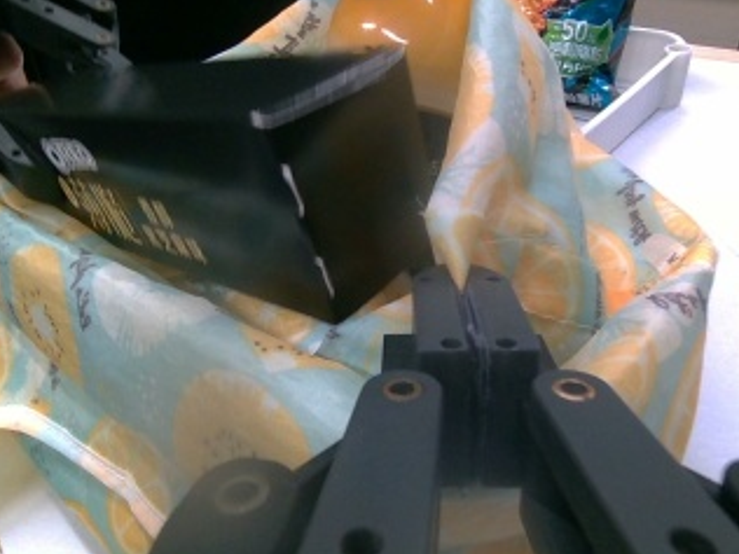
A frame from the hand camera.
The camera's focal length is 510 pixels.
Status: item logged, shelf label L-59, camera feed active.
(1) Which is nearest the camera out of the spot at (480, 169) and the spot at (520, 456)?
Solution: The spot at (520, 456).
(2) Could you estimate how much farther the bag cloth at (571, 277) is from the camera than the spot at (263, 188)?
Solution: About 35 mm.
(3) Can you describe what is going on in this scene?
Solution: A dark gripper with closed jaws is in front of a fabric bag printed with fruit slices. A black box with gold lettering is held over the bag, and another gripper is partly visible at the upper left. A shiny snack packet sits in a pale tray in the background.
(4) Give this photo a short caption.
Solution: Black box over a fruit-print bag
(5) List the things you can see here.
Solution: There is a fruit-print fabric bag, a black box with gold lettering, an orange item, a shiny packet, a pale tray and dark gripper parts.
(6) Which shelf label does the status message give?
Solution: The shelf label is L-59.
